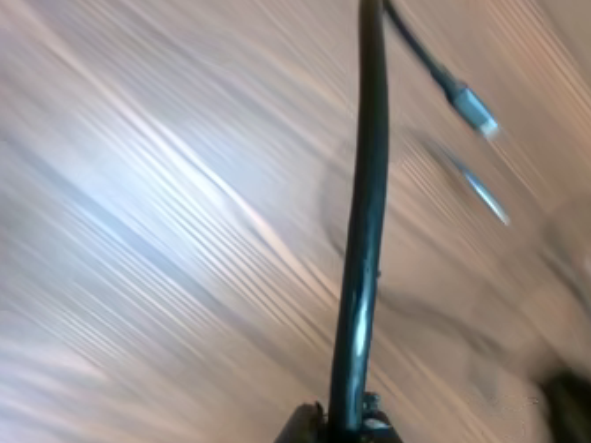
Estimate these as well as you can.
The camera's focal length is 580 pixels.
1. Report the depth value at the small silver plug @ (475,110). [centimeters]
55.5 cm
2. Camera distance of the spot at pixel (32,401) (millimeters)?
405 mm
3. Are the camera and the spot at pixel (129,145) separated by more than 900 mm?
no
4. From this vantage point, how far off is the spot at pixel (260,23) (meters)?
0.461 m
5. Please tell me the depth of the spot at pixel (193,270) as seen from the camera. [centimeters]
44.6 cm
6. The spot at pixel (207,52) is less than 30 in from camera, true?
yes
